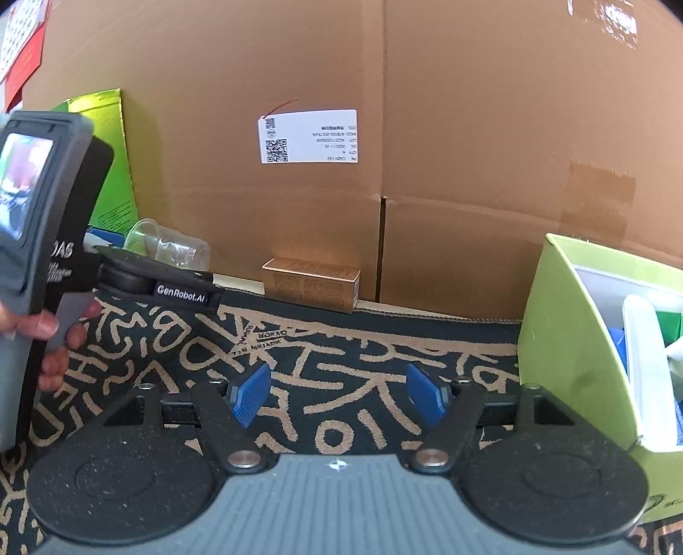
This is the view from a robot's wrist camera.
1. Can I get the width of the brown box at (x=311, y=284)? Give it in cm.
3.6 cm.
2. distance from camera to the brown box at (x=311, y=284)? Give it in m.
0.259 m.
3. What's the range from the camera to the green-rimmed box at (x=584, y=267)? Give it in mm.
162 mm.
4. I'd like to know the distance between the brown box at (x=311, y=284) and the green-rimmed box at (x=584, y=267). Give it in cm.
20.7 cm.
